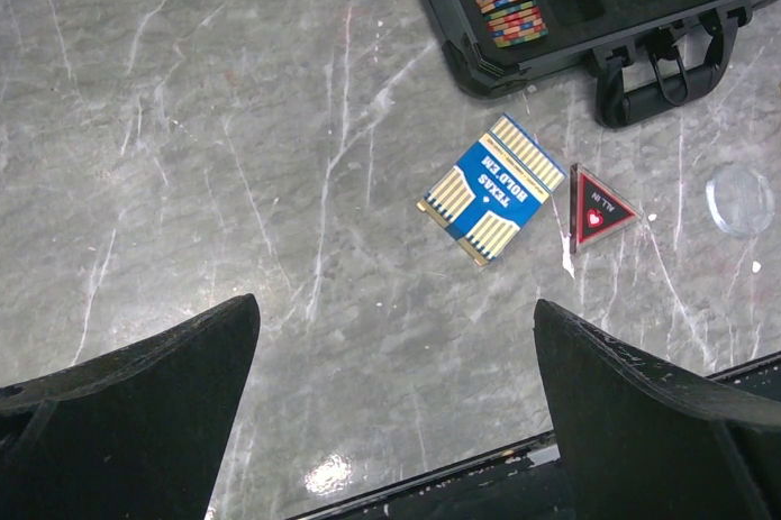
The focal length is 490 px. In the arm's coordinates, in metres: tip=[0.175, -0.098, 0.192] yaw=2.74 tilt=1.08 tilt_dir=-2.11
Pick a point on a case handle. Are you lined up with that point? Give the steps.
Case handle: pixel (624, 107)
Spot straight below the gripper: (337, 326)
Gap right in the picture ≈ 0.213 m
Gap up in the picture ≈ 0.172 m
Picture right, in the arm's axes = (cos(yaw), sin(yaw)) = (cos(2.74), sin(2.74)) = (-0.920, 0.391)
Picture up, in the arm's axes = (-sin(yaw), cos(yaw)) = (-0.391, -0.920)
Move = gap right × picture right + gap up × picture up = 0.213 × (-0.920, 0.391) + 0.172 × (-0.391, -0.920) = (-0.263, -0.075) m
New position = tip + move = (0.175, -0.098) + (-0.263, -0.075) = (-0.088, -0.173) m
Distance to move = √((-0.263)² + (-0.075)²) = 0.273 m
Lined up (within 0.02 m)? 0.273 ≥ 0.02, so no
